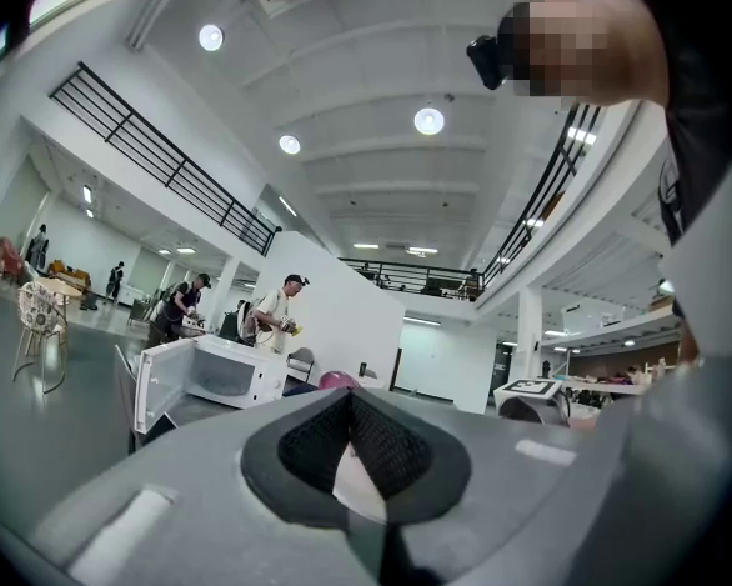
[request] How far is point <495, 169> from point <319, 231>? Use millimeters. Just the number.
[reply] 5739
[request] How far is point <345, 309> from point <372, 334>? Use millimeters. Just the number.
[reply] 727
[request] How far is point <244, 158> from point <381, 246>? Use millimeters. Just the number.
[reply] 5681
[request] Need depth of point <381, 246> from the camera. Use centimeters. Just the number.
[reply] 769.9
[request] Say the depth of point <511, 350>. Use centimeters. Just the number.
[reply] 597.7
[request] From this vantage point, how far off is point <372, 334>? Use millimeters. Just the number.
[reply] 3361
